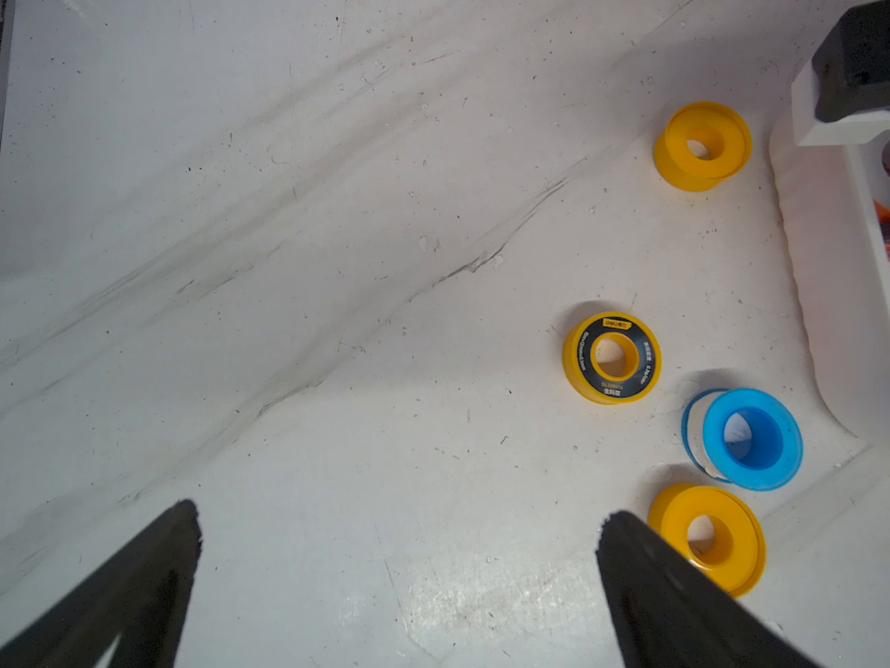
Tell the distance of the fingers tips to the black-and-yellow sealing-tape spool at (605, 388).

7.5 inches

What's the horizontal offset of the blue-white spool at (742, 440) from the tool tip in this view?

right 8.2 inches

What is the forward (approach-axis) distance from the jaw tips to the blue-white spool at (742, 440)?

4.9 inches

